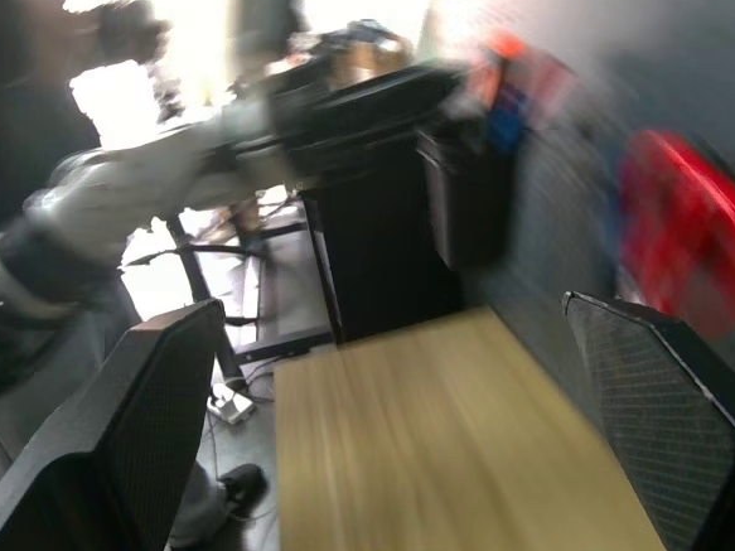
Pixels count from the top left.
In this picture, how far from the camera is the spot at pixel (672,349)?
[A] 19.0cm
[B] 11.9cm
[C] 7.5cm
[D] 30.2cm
[C] 7.5cm
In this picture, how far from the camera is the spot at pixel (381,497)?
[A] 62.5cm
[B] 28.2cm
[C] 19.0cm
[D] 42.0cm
[D] 42.0cm
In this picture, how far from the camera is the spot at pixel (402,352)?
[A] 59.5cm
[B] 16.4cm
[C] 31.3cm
[A] 59.5cm
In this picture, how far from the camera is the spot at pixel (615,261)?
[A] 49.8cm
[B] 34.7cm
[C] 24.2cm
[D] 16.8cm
[B] 34.7cm
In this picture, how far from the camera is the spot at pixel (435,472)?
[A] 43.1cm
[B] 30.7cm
[A] 43.1cm
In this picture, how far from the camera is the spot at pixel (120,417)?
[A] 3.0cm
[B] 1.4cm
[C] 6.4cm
[C] 6.4cm
